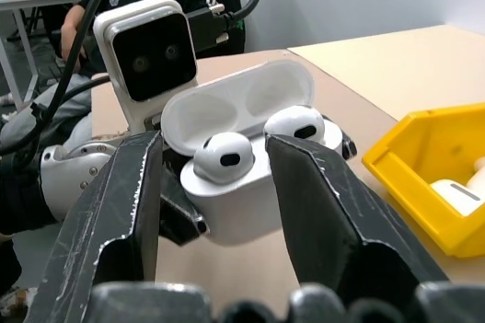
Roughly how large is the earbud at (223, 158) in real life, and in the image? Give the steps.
True size ≈ 2.4 cm
Endpoints: (193, 158), (253, 158)
Size in pixels = 253 − 193 = 60 px
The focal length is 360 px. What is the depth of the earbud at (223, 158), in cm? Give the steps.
Distance from the camera = focal length × true size / size in pixels = 360 × 2.4 / 60 = 14.4 cm
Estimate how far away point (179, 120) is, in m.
0.166
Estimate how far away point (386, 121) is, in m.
0.467
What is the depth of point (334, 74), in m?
0.614
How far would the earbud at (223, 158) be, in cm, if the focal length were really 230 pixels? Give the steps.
Distance from the camera = focal length × true size / size in pixels = 230 × 2.4 / 60 = 9.2 cm
